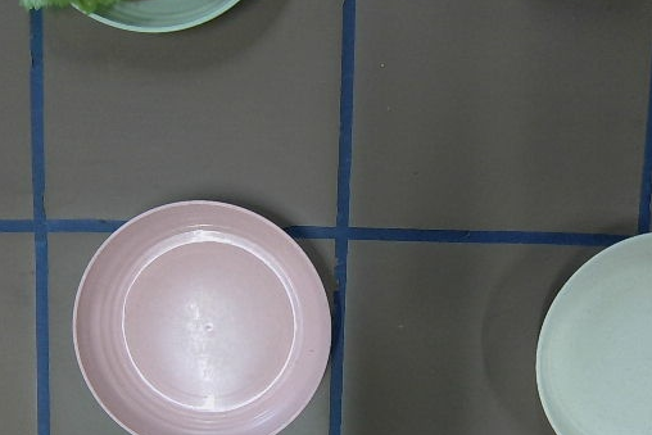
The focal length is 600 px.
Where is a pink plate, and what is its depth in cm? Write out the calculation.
Pixel: (202, 322)
Edge pixels: (73, 328), (330, 328)
Size in the image = 330 - 73 = 257 px
Real size ≈ 20.5 cm
Depth = focal length · real size / size in the image = 600 · 20.5 / 257 = 47.9 cm
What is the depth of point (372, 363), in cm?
49.4
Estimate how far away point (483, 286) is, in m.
0.487
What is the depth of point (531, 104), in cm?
47.3
